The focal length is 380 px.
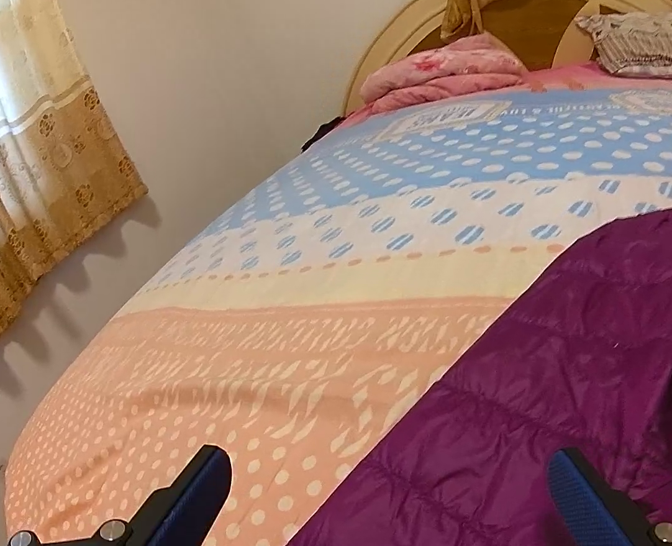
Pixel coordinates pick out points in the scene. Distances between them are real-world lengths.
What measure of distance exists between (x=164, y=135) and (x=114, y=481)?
1668 mm

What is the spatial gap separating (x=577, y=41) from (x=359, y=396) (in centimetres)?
171.3

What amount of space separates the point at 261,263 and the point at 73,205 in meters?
1.169

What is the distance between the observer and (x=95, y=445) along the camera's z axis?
30.2cm

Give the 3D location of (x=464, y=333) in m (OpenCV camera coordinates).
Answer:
(0.088, 0.041, 0.249)

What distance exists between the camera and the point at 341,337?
0.298 meters

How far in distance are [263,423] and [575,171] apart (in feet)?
1.444

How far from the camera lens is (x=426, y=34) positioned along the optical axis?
1470 mm

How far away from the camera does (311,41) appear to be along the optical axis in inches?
69.17

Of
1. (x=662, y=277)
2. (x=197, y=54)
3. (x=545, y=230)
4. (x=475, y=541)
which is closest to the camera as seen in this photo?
(x=475, y=541)

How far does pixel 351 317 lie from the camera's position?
12.46 inches

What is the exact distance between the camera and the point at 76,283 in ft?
4.084

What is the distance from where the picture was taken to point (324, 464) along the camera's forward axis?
0.200 meters

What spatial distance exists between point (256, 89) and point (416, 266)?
2087 millimetres

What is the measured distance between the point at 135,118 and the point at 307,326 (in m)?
1.600

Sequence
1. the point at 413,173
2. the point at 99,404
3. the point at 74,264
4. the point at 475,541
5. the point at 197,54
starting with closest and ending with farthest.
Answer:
the point at 475,541 → the point at 99,404 → the point at 413,173 → the point at 74,264 → the point at 197,54

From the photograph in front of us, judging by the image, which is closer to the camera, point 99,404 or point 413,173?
point 99,404

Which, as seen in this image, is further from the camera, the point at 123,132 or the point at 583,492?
the point at 123,132

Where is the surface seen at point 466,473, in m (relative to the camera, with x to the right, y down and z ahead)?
(0.057, 0.088, 0.146)

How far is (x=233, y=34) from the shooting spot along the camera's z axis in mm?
1860

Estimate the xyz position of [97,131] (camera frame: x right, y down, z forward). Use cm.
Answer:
(-96.1, -60.0, 125.0)

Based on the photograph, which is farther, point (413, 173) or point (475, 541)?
point (413, 173)

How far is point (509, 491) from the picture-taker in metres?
0.128
